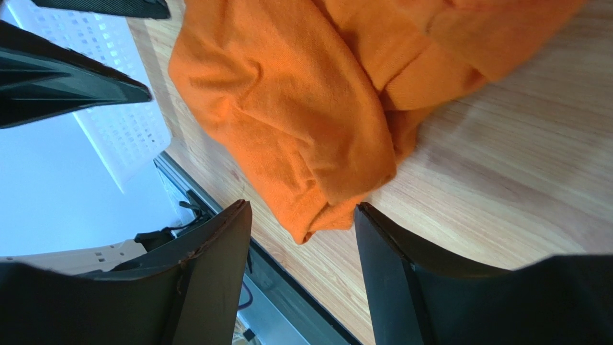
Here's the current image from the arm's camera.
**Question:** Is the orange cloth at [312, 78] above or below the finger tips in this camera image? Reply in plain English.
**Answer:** The orange cloth at [312, 78] appears above the finger tips in the camera image.

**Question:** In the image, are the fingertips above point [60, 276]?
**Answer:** Yes.

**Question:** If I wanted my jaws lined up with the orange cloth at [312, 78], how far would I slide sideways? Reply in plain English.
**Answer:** Lining my fingers up with the orange cloth takes a sideways move of 0.5 cm to the right.

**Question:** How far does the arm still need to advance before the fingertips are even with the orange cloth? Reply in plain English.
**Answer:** The approach depth from the fingertips to the orange cloth is about 4.4 cm.

